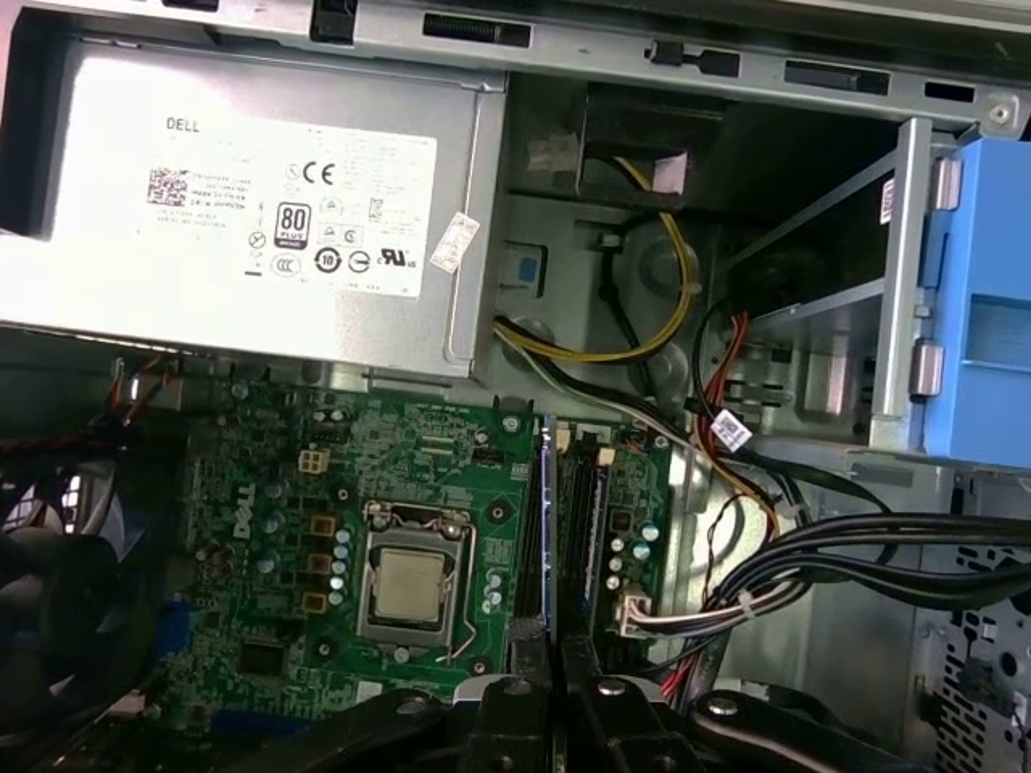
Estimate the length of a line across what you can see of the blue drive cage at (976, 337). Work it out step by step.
True size ≈ 8.0 cm
Edge pixels: (976, 142), (976, 462)
Size in pixels = 462 − 142 = 320 px
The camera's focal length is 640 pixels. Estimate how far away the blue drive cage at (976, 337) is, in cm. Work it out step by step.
Depth = focal length × true size / size in pixels = 640 × 8.0 / 320 = 16.0 cm
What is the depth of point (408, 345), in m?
0.166
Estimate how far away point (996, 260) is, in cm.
15.6
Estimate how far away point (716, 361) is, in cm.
31.4
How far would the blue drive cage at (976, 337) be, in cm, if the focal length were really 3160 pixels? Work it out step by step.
Depth = focal length × true size / size in pixels = 3160 × 8.0 / 320 = 79.0 cm
